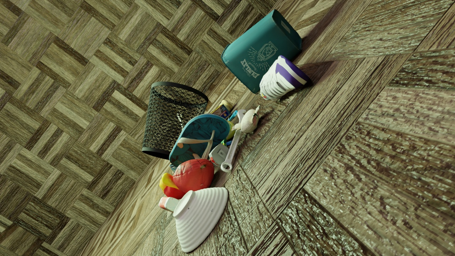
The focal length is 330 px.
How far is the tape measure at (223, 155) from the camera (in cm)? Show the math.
Edges: (222, 144), (216, 168)
Actual size across the line of sight ≈ 7.0 cm
Size in pixels = √((222 - 216)² + (168 - 144)²) = 25 px
Distance = focal length × actual size / size in pixels = 330 × 7.0 / 25 = 92.4 cm
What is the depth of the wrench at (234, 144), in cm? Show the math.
Edges: (244, 109), (224, 172)
Actual size across the line of sight ≈ 19.2 cm
Size in pixels = √((244 - 224)² + (172 - 109)²) = 66 px
Distance = focal length × actual size / size in pixels = 330 × 19.2 / 66 = 96.0 cm
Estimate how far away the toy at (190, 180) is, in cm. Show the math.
Edges: (160, 187), (213, 165)
Actual size across the line of sight ≈ 17.3 cm
Size in pixels = √((213 - 160)² + (187 - 165)²) = 57 px
Distance = focal length × actual size / size in pixels = 330 × 17.3 / 57 = 100.2 cm
